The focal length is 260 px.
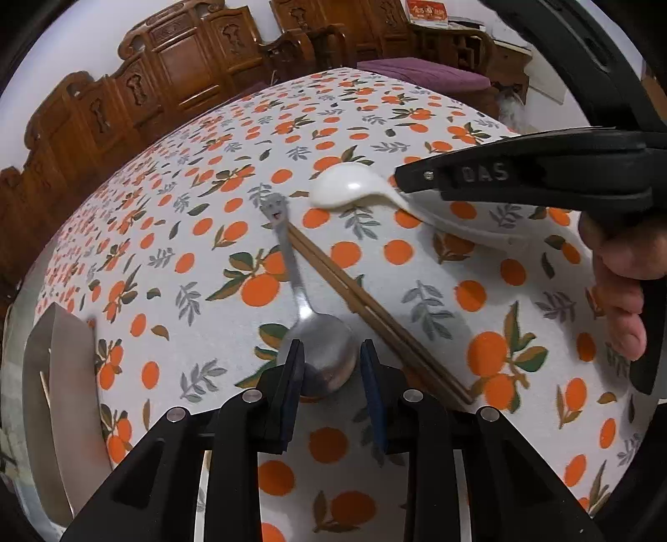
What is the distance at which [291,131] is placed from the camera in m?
0.280

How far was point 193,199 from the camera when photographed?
238 millimetres

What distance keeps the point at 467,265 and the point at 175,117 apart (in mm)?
1243

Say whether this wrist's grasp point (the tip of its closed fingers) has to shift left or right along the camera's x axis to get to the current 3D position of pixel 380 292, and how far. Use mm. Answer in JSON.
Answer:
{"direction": "right", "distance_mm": 28}

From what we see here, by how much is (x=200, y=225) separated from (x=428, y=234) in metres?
0.195

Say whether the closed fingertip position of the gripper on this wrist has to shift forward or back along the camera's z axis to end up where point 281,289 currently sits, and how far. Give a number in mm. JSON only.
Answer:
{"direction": "forward", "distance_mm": 29}

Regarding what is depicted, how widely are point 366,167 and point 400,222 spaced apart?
0.053 metres

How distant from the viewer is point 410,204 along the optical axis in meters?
0.175

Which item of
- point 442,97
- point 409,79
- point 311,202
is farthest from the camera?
point 409,79

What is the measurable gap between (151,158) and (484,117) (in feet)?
1.929

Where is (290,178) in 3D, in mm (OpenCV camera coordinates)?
(-40, -98, 221)

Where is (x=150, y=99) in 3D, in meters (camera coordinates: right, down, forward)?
(-0.804, -0.809, 0.683)

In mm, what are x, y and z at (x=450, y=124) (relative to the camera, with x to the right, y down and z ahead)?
(143, -194, 245)

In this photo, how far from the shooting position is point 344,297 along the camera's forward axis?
0.149 meters

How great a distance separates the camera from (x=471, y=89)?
0.640m

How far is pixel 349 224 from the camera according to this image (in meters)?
0.178

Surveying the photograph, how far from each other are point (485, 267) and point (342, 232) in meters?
0.100

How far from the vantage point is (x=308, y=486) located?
0.098m

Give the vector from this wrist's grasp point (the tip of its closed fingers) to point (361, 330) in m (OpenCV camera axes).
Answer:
(0.016, -0.009, 0.007)

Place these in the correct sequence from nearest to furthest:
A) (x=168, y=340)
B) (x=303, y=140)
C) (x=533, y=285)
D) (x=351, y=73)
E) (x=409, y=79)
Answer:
1. (x=533, y=285)
2. (x=168, y=340)
3. (x=303, y=140)
4. (x=351, y=73)
5. (x=409, y=79)

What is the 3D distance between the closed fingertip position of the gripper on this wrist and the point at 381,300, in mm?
40

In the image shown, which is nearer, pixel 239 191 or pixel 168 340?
pixel 168 340

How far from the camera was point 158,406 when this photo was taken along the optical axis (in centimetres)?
12.8

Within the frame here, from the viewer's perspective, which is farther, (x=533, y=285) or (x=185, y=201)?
(x=185, y=201)

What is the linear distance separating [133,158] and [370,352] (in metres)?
1.293

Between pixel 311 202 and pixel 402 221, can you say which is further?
pixel 311 202

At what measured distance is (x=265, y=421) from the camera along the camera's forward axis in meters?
0.071
